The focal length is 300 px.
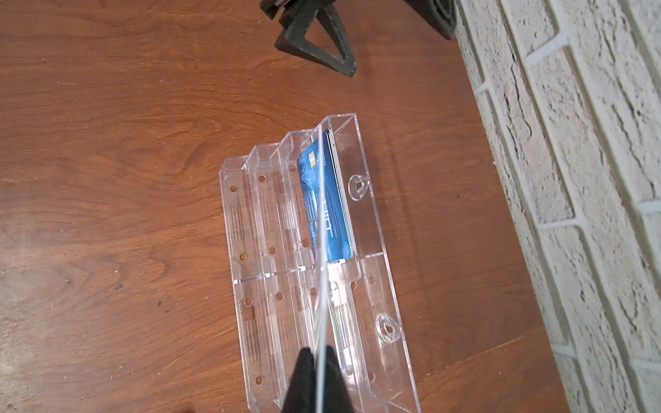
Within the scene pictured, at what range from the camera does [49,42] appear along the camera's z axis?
0.835 feet

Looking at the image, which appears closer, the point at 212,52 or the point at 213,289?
the point at 213,289

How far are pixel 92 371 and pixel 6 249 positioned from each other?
0.110 meters

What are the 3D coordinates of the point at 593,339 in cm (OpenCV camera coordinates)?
(27.1, 12.8, 32.2)

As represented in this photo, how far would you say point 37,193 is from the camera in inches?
9.11

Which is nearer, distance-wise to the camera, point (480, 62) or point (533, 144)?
point (533, 144)

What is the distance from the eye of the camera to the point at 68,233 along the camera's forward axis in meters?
0.233

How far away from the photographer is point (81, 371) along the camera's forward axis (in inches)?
8.67

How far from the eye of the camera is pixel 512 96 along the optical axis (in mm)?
356

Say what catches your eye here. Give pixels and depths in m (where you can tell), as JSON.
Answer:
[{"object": "clear acrylic rack", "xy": [386, 294]}, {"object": "brick back wall", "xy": [595, 166], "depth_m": 0.295}]

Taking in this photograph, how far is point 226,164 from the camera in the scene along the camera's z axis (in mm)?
272

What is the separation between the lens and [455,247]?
34.8 centimetres

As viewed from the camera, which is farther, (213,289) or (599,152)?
(599,152)

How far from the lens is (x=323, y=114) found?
324mm

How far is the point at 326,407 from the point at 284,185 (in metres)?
0.236

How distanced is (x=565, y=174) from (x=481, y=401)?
0.783 ft

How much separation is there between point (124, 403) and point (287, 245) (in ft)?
0.555

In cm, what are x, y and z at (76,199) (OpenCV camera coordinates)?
(-21.4, -0.5, 23.9)
